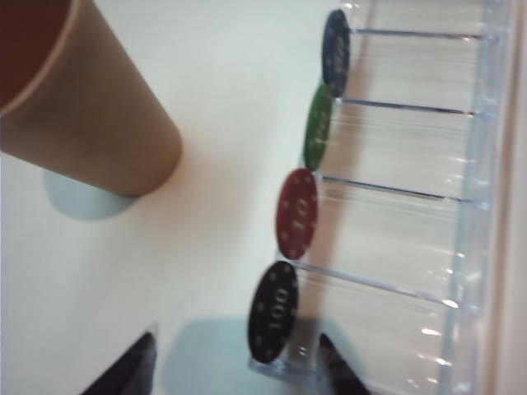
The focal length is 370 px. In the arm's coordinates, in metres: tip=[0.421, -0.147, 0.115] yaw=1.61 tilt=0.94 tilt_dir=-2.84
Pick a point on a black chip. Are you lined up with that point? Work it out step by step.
Black chip: pixel (275, 302)
Where the gripper would land if lowered vertically: (303, 350)
Error right in the image ~ -0.003 m
Error up in the image ~ 0.016 m
Image right, in the arm's axes = (cos(yaw), sin(yaw)) = (cos(1.61), sin(1.61)) = (-0.039, 0.999)
Image up, in the arm's axes = (-sin(yaw), cos(yaw)) = (-0.999, -0.039)
Move = error right * image right + error up * image up = -0.003 * (-0.039, 0.999) + 0.016 * (-0.999, -0.039) = (-0.016, -0.004) m
Target = tip + move = (0.421, -0.147) + (-0.016, -0.004) = (0.405, -0.151) m
Distance to move = sqrt((-0.016)**2 + (-0.004)**2) = 0.016 m
Lined up (within 0.02 m)? 0.016 < 0.02, so yes
